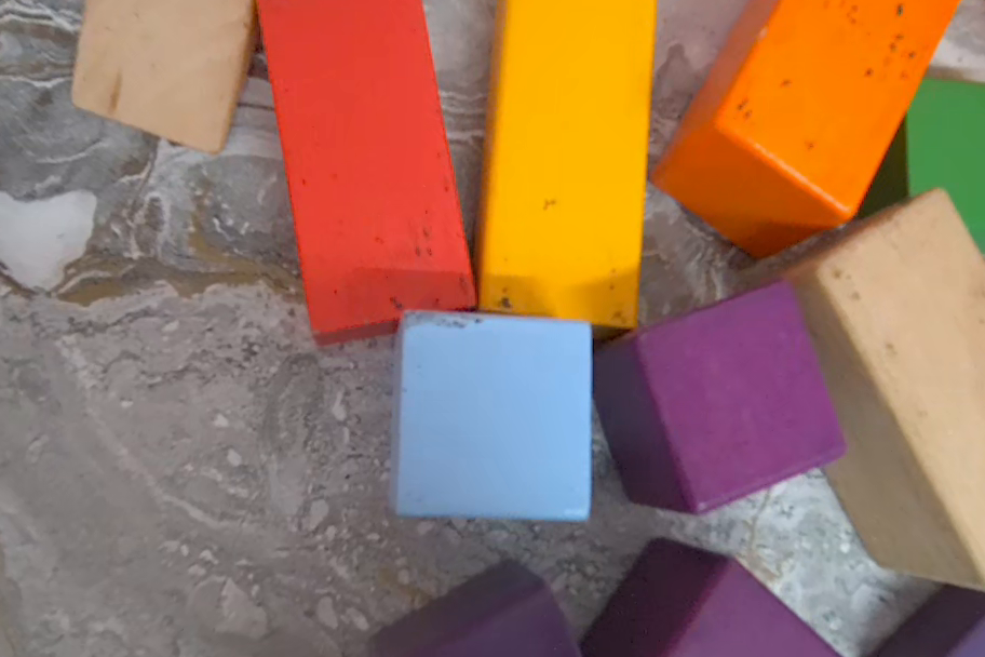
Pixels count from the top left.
Is the width of the light-blue cube above 10 mm? (Y/N)
Y.
